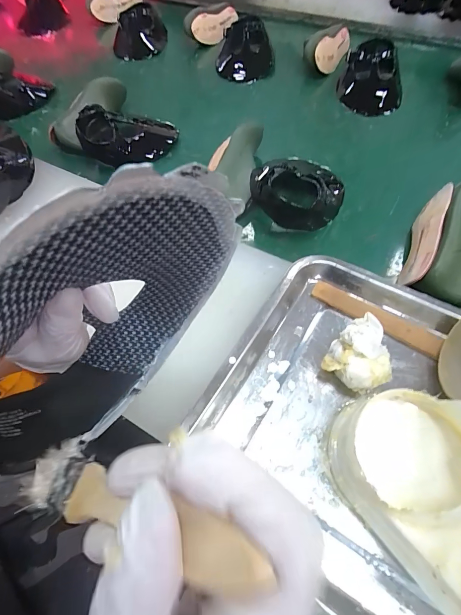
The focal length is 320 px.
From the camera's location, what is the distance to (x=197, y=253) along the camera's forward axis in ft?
0.59

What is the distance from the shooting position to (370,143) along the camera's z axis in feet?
1.88

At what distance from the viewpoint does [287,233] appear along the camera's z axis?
0.48 meters

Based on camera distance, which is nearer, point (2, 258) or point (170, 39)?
point (2, 258)

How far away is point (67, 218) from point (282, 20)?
1.11m

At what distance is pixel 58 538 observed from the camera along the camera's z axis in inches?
11.15

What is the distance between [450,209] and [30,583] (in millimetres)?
570

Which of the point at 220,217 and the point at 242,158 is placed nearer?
the point at 220,217

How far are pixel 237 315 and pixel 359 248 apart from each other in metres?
0.23

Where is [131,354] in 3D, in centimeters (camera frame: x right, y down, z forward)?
(-7.3, 3.5, 23.7)

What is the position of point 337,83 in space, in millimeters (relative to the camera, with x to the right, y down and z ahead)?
(227, -477, 681)

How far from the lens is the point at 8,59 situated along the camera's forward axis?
0.76 metres

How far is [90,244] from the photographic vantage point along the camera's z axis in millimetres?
129

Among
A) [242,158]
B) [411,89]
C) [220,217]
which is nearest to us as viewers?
[220,217]

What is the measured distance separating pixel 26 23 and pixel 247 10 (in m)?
0.79

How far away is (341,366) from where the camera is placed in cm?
28.2

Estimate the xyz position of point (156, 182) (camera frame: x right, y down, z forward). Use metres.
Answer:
(-0.026, -0.044, 0.113)

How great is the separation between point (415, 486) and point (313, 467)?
7.5 centimetres

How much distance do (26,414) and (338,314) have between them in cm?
29.0

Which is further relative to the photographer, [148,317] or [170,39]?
[170,39]

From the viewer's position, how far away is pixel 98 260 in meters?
0.15

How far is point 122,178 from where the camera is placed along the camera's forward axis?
0.10m

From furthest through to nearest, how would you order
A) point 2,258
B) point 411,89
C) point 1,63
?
point 411,89 → point 1,63 → point 2,258
